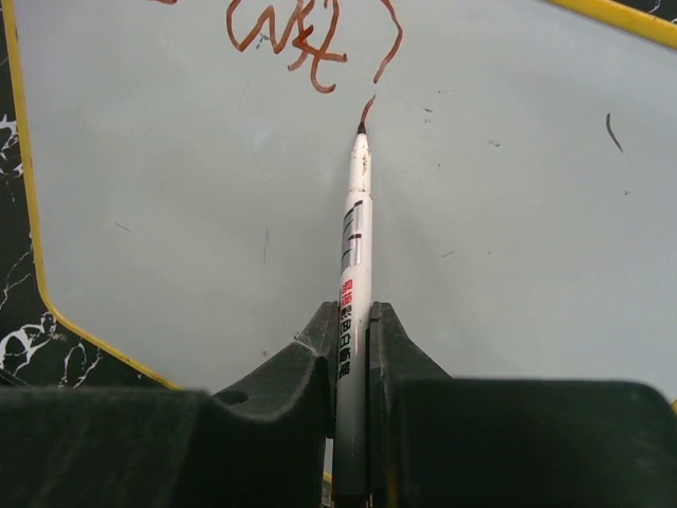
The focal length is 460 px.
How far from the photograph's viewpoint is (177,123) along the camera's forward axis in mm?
203

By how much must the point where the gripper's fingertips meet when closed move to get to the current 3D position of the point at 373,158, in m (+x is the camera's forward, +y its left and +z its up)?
(0.025, -0.008, 0.055)

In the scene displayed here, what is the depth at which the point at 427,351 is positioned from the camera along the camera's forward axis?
0.206 meters

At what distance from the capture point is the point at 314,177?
0.191m

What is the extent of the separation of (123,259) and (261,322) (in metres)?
0.089

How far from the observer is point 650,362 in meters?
0.162

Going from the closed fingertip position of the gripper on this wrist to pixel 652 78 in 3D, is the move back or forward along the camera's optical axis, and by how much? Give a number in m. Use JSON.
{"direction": "back", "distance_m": 0.026}

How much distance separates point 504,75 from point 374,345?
0.313 ft

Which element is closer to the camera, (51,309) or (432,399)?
(432,399)

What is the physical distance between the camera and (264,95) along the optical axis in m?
0.180

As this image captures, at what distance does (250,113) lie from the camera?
0.186 metres

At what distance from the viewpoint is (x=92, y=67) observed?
0.675ft

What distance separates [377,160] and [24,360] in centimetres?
31.4

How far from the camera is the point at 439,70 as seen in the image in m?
0.147

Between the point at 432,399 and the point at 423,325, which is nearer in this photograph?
the point at 432,399

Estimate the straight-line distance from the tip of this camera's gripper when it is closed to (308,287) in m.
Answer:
0.074

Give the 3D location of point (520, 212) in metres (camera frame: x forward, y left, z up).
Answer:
(0.160, -0.066, 0.015)

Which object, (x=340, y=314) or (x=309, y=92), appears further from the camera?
(x=309, y=92)

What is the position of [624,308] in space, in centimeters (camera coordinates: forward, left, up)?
(15.7, -10.4, -2.0)

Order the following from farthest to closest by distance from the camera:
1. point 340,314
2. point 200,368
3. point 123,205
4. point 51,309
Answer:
point 51,309 → point 200,368 → point 123,205 → point 340,314

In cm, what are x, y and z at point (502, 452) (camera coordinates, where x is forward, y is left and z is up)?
(3.0, -1.1, -1.3)

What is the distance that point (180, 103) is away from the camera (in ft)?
0.645

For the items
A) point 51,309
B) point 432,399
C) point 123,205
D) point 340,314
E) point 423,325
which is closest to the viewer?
point 432,399

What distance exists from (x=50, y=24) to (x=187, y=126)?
71 millimetres

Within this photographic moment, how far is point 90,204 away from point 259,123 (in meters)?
0.123

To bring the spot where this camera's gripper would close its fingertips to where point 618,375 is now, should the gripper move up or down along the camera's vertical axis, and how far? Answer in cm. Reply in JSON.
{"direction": "down", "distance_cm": 2.9}

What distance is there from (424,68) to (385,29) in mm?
17
